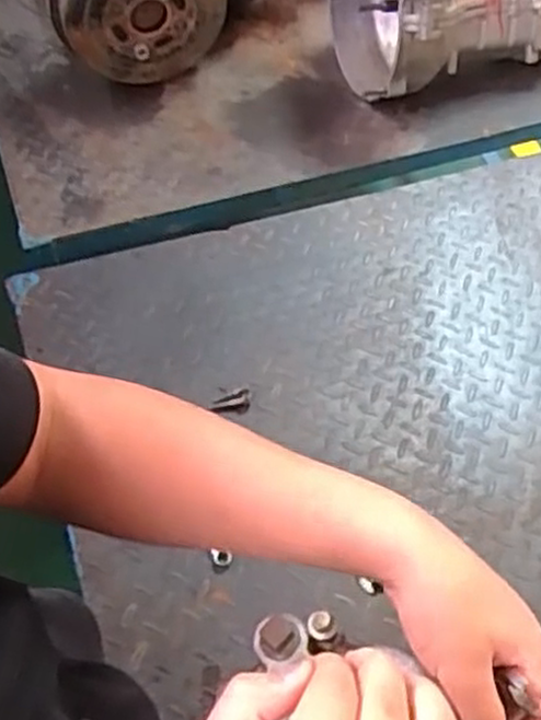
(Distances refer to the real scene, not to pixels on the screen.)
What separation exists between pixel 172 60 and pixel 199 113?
3.60 inches

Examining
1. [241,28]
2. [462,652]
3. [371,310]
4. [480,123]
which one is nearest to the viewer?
[462,652]

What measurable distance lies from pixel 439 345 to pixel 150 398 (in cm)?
64.1

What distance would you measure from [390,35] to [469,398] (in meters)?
0.67

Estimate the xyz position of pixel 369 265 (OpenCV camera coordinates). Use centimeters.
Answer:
(13.8, -13.2, 110.0)

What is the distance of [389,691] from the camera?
0.31 m

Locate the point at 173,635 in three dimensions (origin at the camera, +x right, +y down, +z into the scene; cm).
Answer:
(-9.7, 27.6, 83.5)

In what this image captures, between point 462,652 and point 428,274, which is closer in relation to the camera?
point 462,652

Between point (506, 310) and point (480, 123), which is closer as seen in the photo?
point (506, 310)

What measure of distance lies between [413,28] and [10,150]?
0.61 meters

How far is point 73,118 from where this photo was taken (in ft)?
4.06

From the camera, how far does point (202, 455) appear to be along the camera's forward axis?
45.7 cm

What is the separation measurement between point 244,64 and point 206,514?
1.03 metres

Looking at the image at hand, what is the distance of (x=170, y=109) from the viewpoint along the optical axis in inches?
49.46

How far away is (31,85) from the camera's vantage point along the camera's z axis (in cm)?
126.8

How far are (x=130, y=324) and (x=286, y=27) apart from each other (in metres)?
0.67

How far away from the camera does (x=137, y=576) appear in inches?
33.91

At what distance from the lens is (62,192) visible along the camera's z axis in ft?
3.77

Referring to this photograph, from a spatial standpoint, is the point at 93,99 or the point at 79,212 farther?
the point at 93,99

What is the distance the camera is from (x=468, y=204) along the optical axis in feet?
3.81

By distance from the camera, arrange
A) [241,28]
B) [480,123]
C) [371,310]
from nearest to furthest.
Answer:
1. [371,310]
2. [480,123]
3. [241,28]

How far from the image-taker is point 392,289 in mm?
1086

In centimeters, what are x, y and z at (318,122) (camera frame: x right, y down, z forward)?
(7.6, -37.7, 125.0)
